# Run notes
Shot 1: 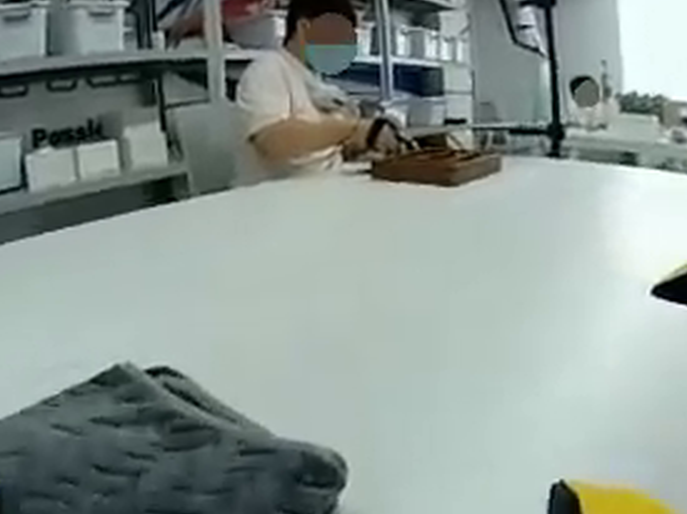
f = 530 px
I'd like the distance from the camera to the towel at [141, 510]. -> Estimated at 216 millimetres.
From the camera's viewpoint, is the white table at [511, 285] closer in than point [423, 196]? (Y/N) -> Y
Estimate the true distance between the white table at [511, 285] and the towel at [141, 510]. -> About 508 millimetres apart.
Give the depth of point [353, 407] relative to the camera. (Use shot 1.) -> About 382 millimetres from the camera.
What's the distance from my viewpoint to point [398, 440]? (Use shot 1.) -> The depth is 342 millimetres.
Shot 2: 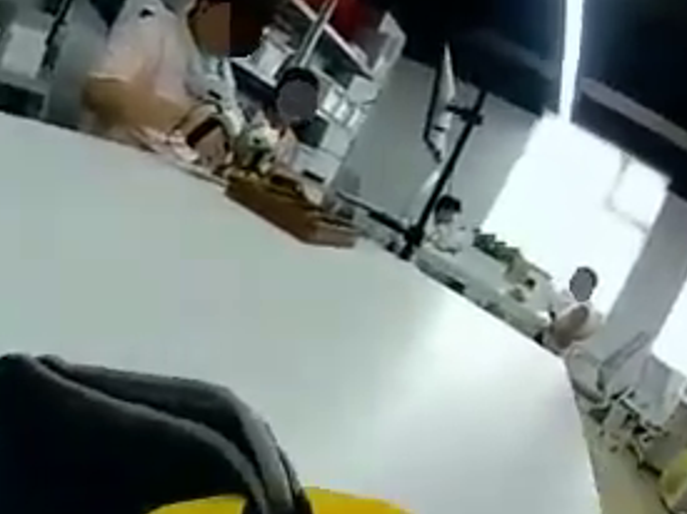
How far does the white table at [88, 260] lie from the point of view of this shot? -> 466 millimetres or so.
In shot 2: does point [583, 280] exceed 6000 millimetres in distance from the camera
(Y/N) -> N
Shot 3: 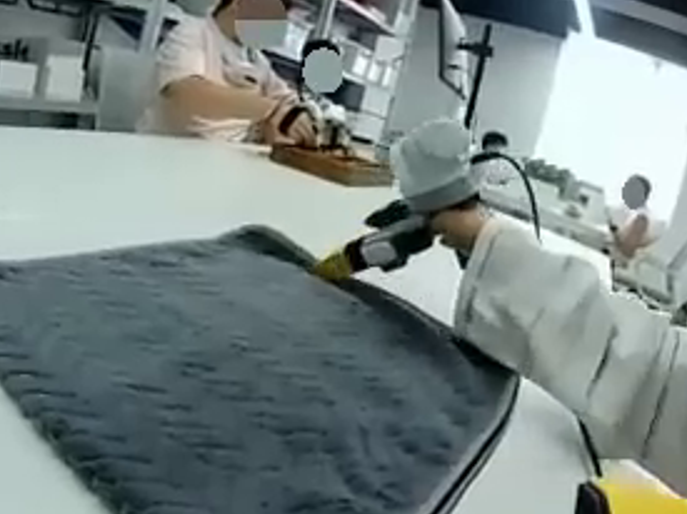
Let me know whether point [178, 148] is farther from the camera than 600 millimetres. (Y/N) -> Y
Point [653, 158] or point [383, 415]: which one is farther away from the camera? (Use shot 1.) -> My answer is point [653, 158].
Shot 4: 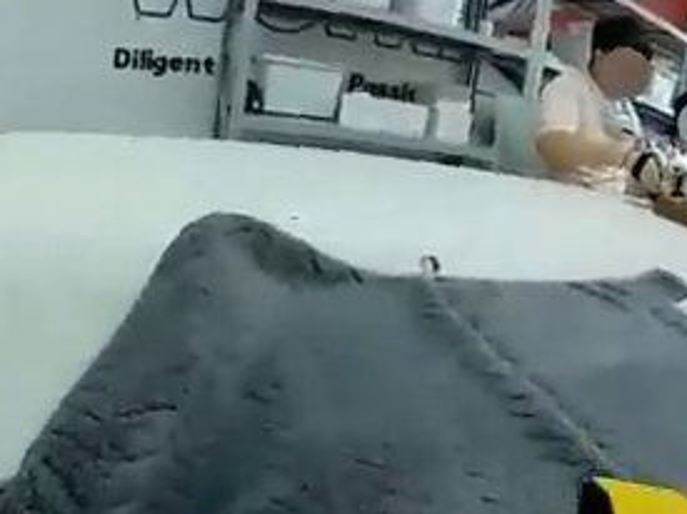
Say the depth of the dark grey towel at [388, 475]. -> About 224 millimetres from the camera.
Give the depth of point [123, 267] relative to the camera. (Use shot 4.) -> It's about 397 millimetres away.
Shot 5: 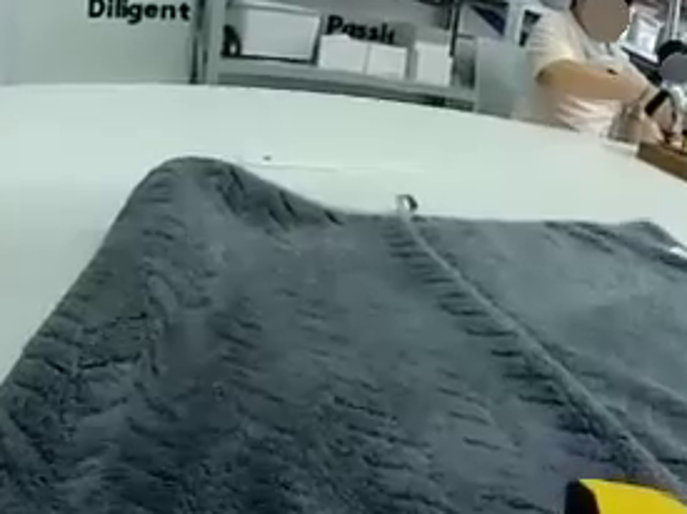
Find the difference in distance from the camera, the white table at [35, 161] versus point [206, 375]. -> Looks like 246 millimetres.
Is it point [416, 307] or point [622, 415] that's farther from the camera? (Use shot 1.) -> Point [416, 307].
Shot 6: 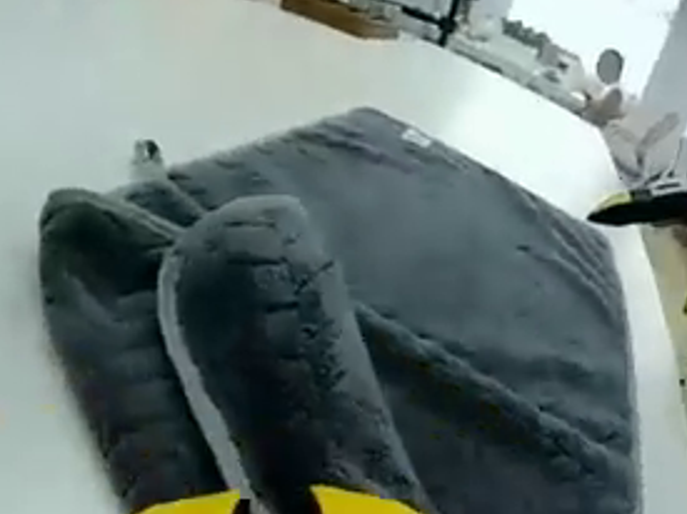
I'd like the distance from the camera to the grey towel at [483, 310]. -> It's 319 millimetres away.
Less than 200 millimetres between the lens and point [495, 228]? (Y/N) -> N
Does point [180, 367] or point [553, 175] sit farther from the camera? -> I'd go with point [553, 175].
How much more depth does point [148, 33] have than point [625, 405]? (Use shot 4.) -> 2343 millimetres, approximately.
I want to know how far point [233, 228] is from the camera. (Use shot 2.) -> 933 millimetres or so.
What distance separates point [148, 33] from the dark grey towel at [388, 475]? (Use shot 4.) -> I'd say 2992 millimetres.
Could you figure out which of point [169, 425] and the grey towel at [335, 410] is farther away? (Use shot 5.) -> I think the grey towel at [335, 410].
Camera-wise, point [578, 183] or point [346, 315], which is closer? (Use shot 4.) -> Closer: point [346, 315]
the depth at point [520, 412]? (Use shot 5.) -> That's 243 millimetres.
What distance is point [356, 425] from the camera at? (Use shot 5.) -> About 219 millimetres.
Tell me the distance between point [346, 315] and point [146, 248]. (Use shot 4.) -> Around 199 millimetres, point to point.
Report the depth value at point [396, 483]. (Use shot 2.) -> Looks like 388 millimetres.
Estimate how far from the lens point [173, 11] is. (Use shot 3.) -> Depth: 2706 millimetres.
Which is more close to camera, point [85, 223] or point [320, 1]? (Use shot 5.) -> Point [85, 223] is nearer.
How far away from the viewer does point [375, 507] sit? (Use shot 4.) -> About 204 millimetres.
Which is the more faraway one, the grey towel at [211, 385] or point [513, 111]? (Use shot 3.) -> The farther one is point [513, 111].
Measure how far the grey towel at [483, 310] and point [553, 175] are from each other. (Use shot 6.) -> About 489 millimetres, straight-line.
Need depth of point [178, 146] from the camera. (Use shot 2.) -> The depth is 1390 millimetres.
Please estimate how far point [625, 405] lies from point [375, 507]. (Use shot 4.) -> It comes to 205 millimetres.
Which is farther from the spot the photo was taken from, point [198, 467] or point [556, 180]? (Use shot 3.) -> Point [556, 180], it's more distant.
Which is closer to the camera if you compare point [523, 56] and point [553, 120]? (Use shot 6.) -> point [553, 120]
